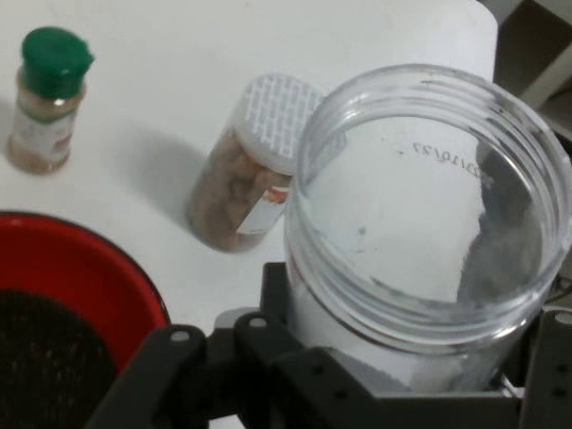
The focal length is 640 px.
Depth to the spot at column 45, row 337, please.
a: 7.5 inches
b: 13.6 inches
c: 4.1 inches
b
What's the distance to the spot at column 211, row 160 from the camera position?
a: 9.6 inches
b: 16.2 inches
c: 27.4 inches
d: 46.4 inches
b
From this vantage point, how far off is the spot at column 278, row 205?
a: 15.9 inches
b: 22.7 inches
a
